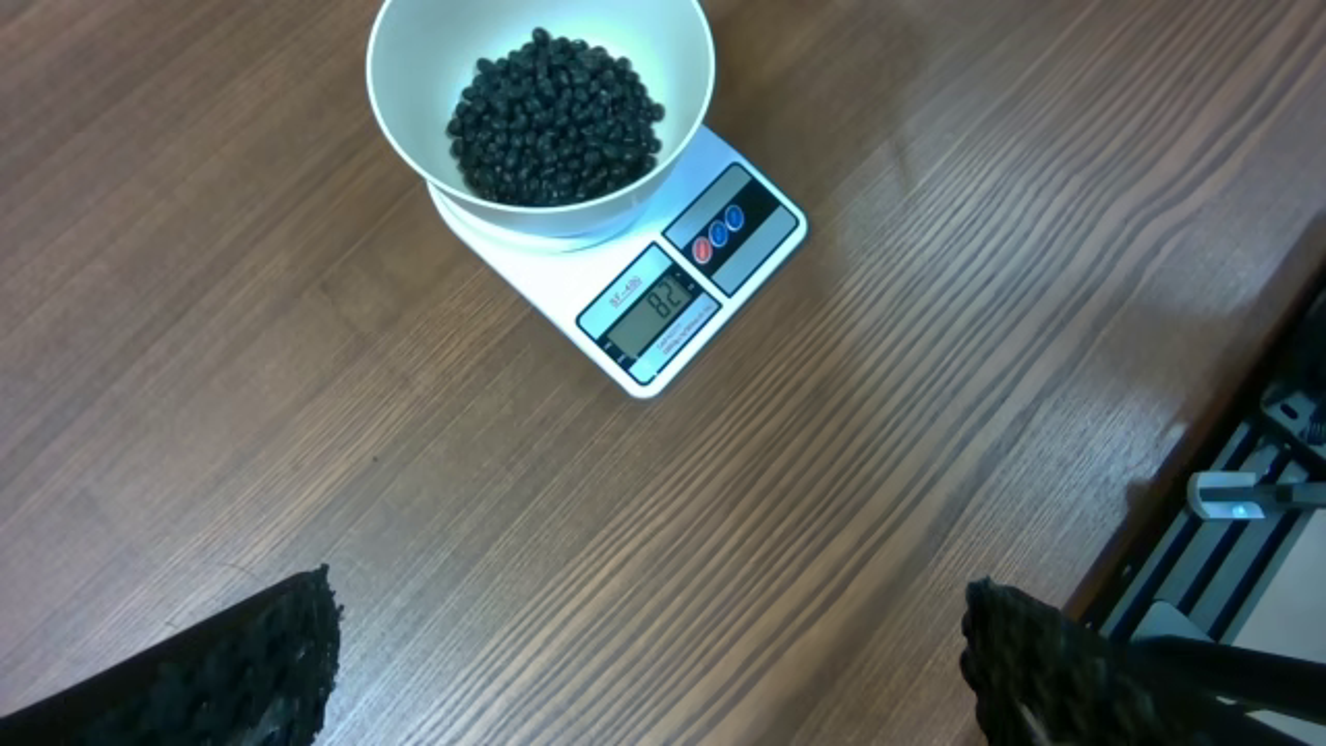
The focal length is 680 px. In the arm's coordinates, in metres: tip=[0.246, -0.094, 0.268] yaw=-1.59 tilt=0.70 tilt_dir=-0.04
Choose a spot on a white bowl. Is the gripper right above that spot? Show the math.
White bowl: at (543, 94)
Spot straight below the gripper: (653, 559)
Offset right in the image ~ -0.065 m
Offset up in the image ~ 0.249 m
Image right, in the arm's axes = (cos(yaw), sin(yaw)) = (cos(-1.59), sin(-1.59)) = (-0.019, -1.000)
Image up, in the arm's axes = (-sin(yaw), cos(yaw)) = (1.000, -0.019)
Move = offset right * image right + offset up * image up = -0.065 * (-0.019, -1.000) + 0.249 * (1.000, -0.019) = (0.250, 0.060) m
New position = tip + move = (0.246, -0.094) + (0.250, 0.060) = (0.496, -0.034) m
Distance to move = sqrt(0.250**2 + 0.060**2) = 0.257 m
Lined up (within 0.02 m)? 0.257 >= 0.02, so no
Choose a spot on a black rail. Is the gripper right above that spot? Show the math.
Black rail: at (1184, 552)
Spot straight below the gripper: (653, 559)
Offset right in the image ~ 0.305 m
Offset up in the image ~ 0.005 m
Image right, in the arm's axes = (cos(yaw), sin(yaw)) = (cos(-1.59), sin(-1.59)) = (-0.019, -1.000)
Image up, in the arm's axes = (-sin(yaw), cos(yaw)) = (1.000, -0.019)
Move = offset right * image right + offset up * image up = 0.305 * (-0.019, -1.000) + 0.005 * (1.000, -0.019) = (-0.001, -0.305) m
New position = tip + move = (0.246, -0.094) + (-0.001, -0.305) = (0.245, -0.399) m
Distance to move = sqrt((-0.001)**2 + (-0.305)**2) = 0.305 m
Lined up (within 0.02 m)? 0.305 >= 0.02, so no
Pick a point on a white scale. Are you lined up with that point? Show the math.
White scale: at (684, 280)
Spot straight below the gripper: (653, 559)
Offset right in the image ~ 0.016 m
Offset up in the image ~ 0.154 m
Image right, in the arm's axes = (cos(yaw), sin(yaw)) = (cos(-1.59), sin(-1.59)) = (-0.019, -1.000)
Image up, in the arm's axes = (-sin(yaw), cos(yaw)) = (1.000, -0.019)
Move = offset right * image right + offset up * image up = 0.016 * (-0.019, -1.000) + 0.154 * (1.000, -0.019) = (0.154, -0.019) m
New position = tip + move = (0.246, -0.094) + (0.154, -0.019) = (0.400, -0.113) m
Distance to move = sqrt(0.154**2 + (-0.019)**2) = 0.155 m
Lined up (within 0.02 m)? 0.155 >= 0.02, so no
